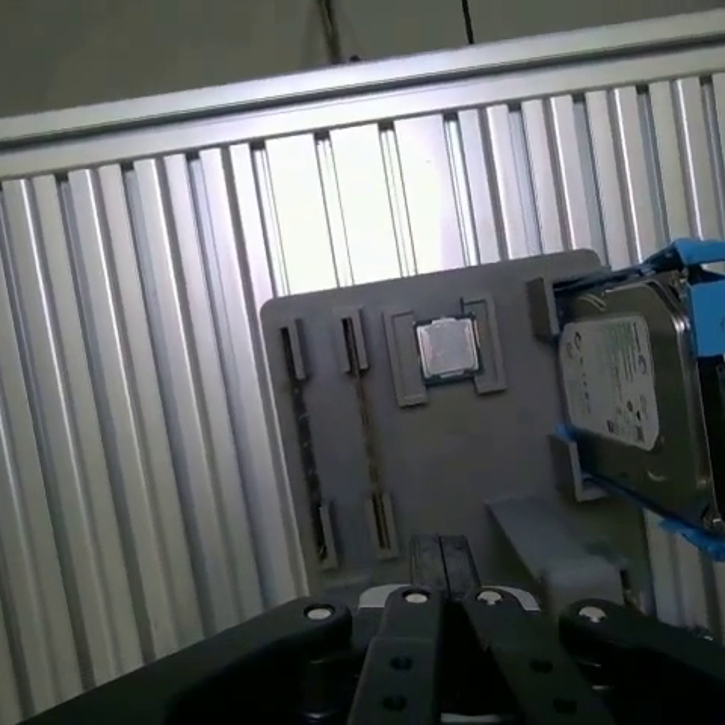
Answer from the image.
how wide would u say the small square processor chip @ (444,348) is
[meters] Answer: roughly 0.034 meters
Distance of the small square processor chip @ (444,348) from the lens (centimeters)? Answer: roughly 34.7 centimeters
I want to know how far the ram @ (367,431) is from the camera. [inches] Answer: roughly 14.1 inches
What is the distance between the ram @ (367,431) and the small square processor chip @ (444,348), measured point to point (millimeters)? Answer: roughly 68 millimeters
